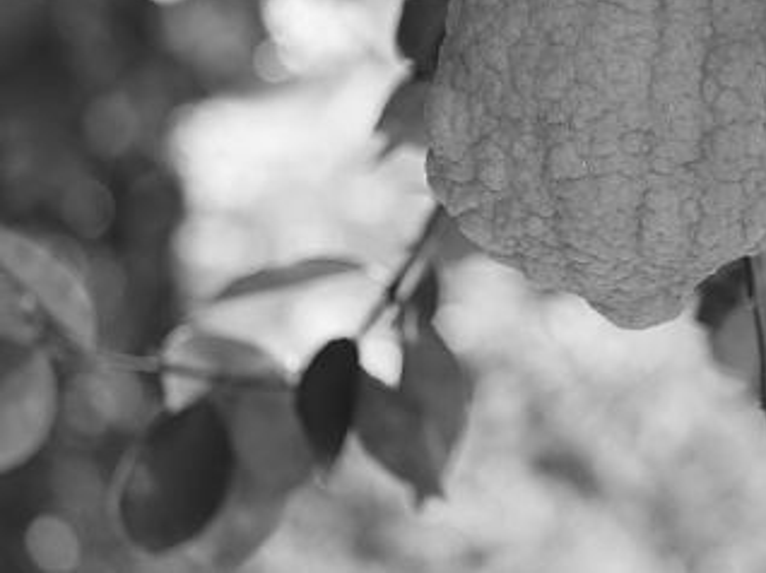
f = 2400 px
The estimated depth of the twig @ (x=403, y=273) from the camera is 0.790 meters.
